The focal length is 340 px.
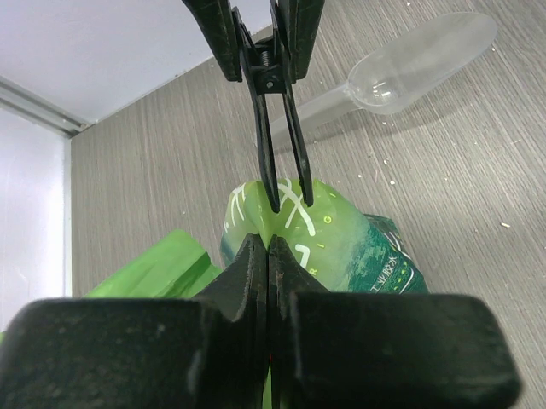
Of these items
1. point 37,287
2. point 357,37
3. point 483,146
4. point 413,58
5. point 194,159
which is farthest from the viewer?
point 37,287

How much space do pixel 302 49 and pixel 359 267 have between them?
0.11 meters

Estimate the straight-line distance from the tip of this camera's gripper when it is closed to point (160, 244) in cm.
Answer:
5.2

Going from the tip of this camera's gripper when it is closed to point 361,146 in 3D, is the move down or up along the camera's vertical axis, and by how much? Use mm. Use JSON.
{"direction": "up", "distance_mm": 77}

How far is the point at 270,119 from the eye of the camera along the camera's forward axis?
1.250 ft

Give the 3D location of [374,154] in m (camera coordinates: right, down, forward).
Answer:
(0.097, -0.050, 0.322)

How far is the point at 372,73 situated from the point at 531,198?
0.569 feet

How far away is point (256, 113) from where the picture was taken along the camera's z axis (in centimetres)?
12.0

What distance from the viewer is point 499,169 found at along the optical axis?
10.86 inches

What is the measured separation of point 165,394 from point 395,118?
13.26 inches

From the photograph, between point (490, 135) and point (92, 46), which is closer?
point (490, 135)

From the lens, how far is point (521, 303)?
0.811 feet

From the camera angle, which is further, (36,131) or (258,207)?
(36,131)

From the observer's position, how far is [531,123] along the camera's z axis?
0.28 metres

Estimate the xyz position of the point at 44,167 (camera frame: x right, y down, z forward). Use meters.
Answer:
(-0.351, -0.060, 0.507)

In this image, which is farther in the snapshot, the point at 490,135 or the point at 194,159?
the point at 194,159

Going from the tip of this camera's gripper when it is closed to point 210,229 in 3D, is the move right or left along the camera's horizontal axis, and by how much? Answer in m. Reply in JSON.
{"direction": "left", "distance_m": 0.068}

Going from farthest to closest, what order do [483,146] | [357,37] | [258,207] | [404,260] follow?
[357,37] → [483,146] → [404,260] → [258,207]

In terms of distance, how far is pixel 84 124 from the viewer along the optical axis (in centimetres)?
54.8

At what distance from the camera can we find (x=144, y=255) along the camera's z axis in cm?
15.7

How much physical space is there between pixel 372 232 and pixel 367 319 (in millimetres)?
150

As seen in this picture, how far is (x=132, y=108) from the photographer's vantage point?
484mm

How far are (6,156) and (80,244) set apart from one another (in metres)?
0.16

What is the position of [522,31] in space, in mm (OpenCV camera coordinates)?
(222, -156, 297)

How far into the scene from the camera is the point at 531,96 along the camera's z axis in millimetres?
280

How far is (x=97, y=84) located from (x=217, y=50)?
49.1 cm

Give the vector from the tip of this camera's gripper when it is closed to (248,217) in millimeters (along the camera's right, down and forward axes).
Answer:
(-9, -13, 12)
